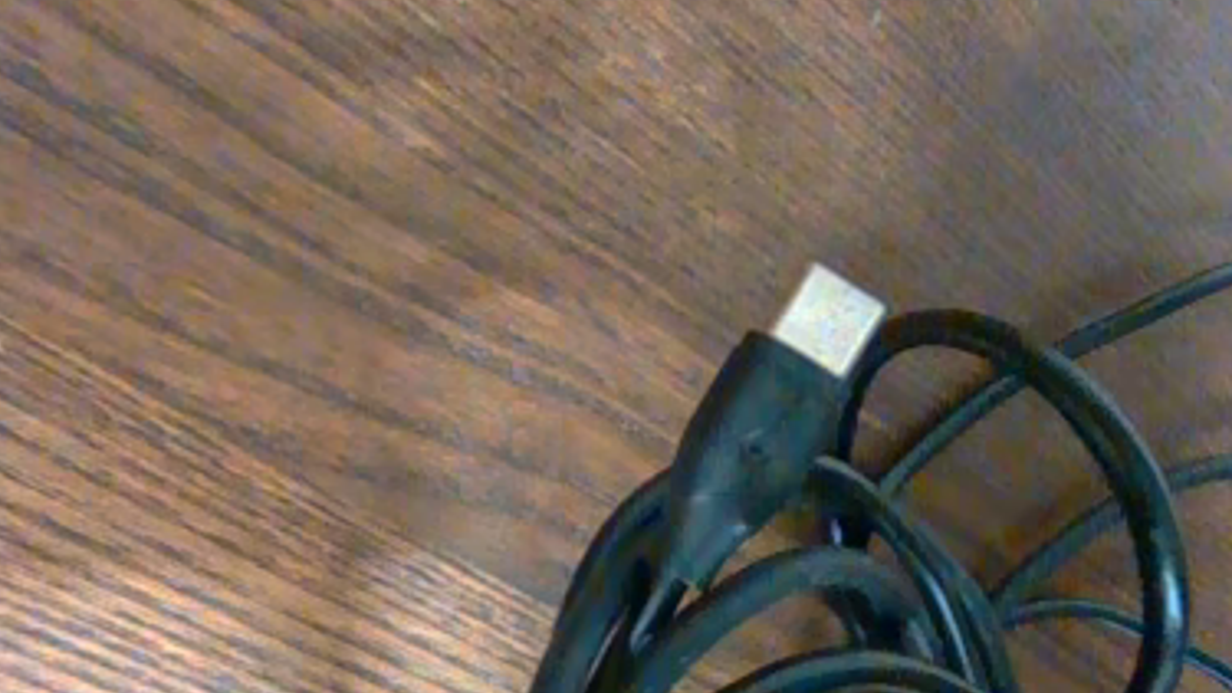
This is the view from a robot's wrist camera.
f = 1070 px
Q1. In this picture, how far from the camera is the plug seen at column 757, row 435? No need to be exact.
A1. About 9 cm.

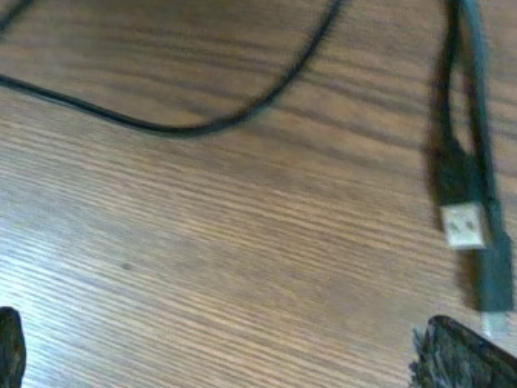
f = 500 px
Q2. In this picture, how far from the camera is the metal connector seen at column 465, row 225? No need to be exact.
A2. About 16 cm.

